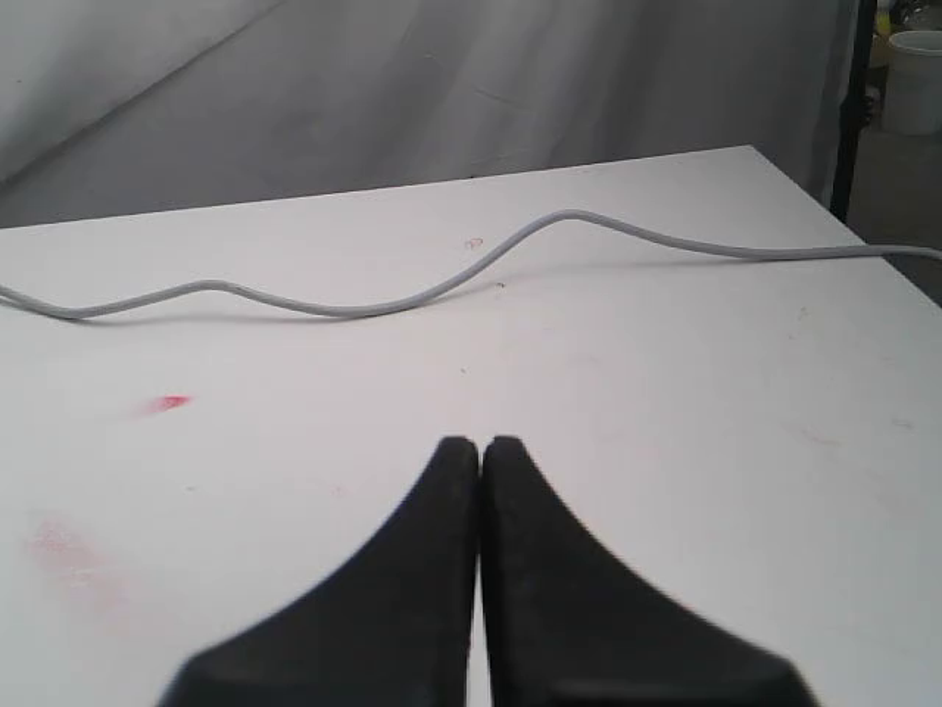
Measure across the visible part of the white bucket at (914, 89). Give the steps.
Physical size ≈ 39.3 cm
Edges: (912, 31), (912, 134)
Size in pixels = 134 − 31 = 103 px
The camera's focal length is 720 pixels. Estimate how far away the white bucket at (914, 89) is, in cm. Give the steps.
Distance = focal length × physical size / size in pixels = 720 × 39.3 / 103 = 274.7 cm
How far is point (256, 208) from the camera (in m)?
0.67
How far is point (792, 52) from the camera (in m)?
0.94
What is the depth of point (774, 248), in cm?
53.4
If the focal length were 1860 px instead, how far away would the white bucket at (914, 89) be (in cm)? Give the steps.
Distance = focal length × physical size / size in pixels = 1860 × 39.3 / 103 = 709.7 cm
